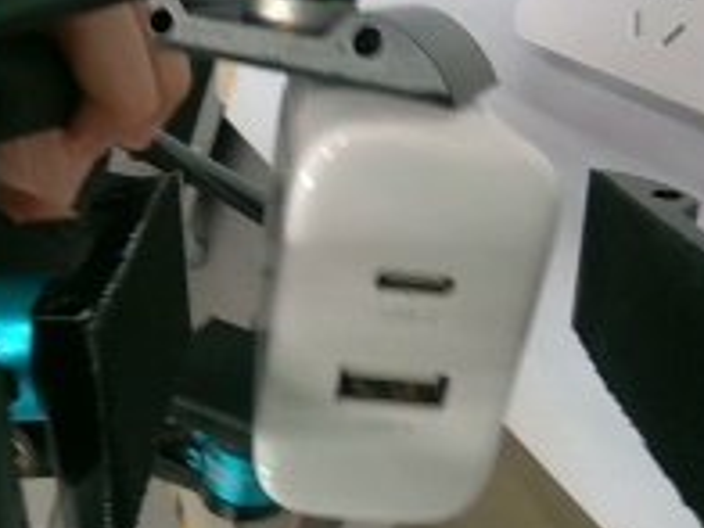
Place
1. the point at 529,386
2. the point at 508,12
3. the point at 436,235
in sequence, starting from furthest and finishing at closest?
the point at 508,12 > the point at 529,386 > the point at 436,235

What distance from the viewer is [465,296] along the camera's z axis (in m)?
0.07

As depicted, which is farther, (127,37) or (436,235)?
(127,37)

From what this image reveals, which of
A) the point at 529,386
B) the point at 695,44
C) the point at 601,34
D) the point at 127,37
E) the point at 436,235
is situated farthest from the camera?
the point at 529,386

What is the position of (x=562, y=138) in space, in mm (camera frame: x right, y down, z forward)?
(76, -46, 287)

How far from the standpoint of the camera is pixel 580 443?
0.27m

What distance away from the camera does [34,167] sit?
0.16m

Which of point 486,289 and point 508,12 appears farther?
point 508,12

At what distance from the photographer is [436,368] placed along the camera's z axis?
0.07 metres

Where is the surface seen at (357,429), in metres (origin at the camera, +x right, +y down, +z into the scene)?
(0.000, 0.016, 0.076)

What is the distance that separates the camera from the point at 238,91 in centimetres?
54.5

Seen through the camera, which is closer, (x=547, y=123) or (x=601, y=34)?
(x=601, y=34)

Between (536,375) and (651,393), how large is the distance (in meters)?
0.18

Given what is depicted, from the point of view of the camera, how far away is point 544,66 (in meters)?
0.30

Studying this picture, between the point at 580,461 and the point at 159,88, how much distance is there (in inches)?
7.37

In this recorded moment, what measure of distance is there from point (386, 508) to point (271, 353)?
0.81 inches

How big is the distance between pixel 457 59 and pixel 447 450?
0.04 m

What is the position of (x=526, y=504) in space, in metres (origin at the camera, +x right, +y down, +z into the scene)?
(0.096, 0.133, 0.444)

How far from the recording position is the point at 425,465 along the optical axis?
78 millimetres

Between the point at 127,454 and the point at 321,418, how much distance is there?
0.091 ft

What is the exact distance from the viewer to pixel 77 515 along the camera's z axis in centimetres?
8.7

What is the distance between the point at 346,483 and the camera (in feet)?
0.26
